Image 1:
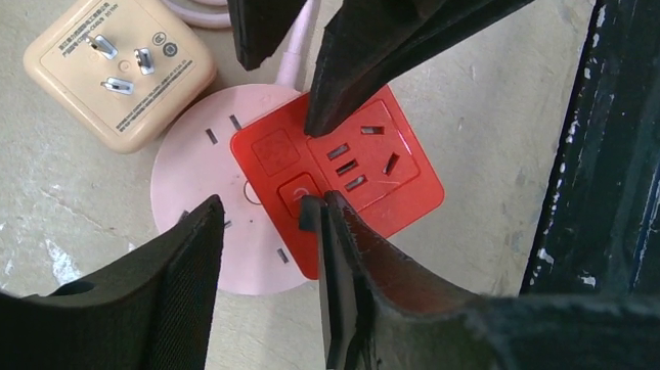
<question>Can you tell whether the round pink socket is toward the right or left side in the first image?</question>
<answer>left</answer>
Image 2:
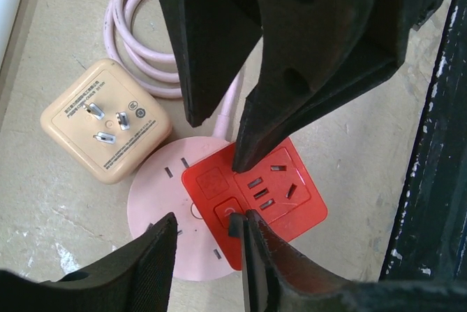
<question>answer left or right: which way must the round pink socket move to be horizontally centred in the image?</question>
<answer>right</answer>
